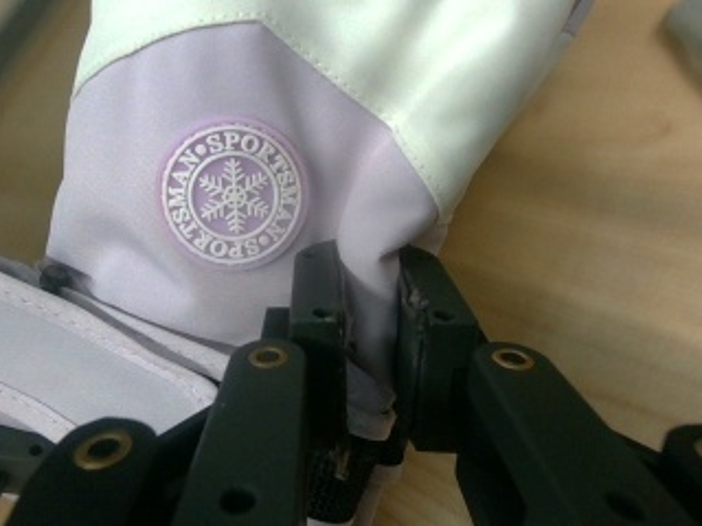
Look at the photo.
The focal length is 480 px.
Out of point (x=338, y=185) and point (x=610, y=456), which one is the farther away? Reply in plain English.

It's point (x=338, y=185).

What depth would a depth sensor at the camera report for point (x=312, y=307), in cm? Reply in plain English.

Around 8 cm.

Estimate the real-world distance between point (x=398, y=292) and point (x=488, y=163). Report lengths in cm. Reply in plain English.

Roughly 12 cm.

